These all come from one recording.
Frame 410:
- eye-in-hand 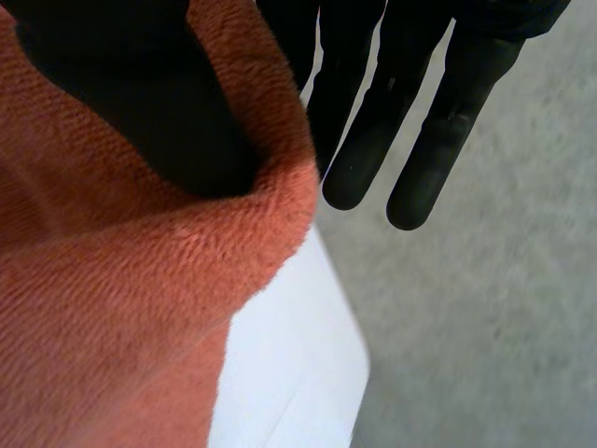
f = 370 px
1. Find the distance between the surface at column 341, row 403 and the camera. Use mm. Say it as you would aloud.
four hundred ninety-two millimetres
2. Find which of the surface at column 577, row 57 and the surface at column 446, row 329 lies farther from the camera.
the surface at column 446, row 329
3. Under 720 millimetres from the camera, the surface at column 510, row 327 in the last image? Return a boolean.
true
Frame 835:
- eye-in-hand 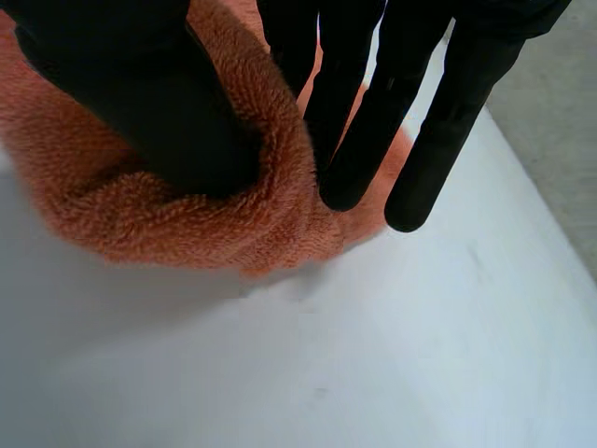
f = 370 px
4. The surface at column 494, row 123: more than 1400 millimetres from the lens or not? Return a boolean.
false
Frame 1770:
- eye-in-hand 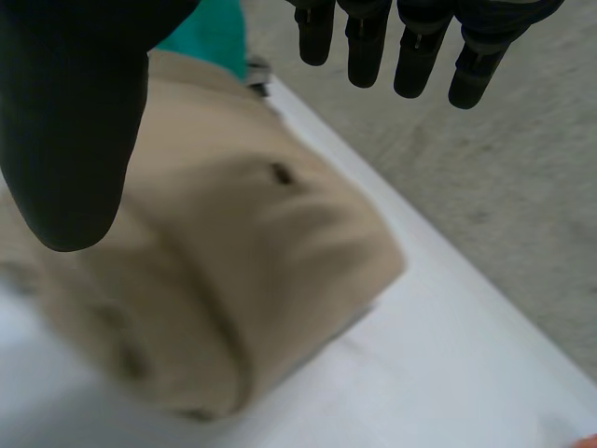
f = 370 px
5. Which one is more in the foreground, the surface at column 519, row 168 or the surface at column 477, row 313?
the surface at column 477, row 313
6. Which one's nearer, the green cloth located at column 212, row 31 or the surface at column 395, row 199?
the green cloth located at column 212, row 31
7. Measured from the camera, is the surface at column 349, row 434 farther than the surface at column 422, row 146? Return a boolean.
false
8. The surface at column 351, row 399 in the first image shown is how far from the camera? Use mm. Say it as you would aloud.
five hundred twenty-five millimetres
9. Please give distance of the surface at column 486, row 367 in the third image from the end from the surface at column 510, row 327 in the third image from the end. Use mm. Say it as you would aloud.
eighty millimetres
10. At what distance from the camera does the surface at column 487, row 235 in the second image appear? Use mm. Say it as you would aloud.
three hundred forty-one millimetres
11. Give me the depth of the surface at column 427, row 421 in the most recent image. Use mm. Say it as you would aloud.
two hundred forty-five millimetres
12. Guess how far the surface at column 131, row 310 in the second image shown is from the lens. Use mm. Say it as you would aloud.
one hundred forty millimetres
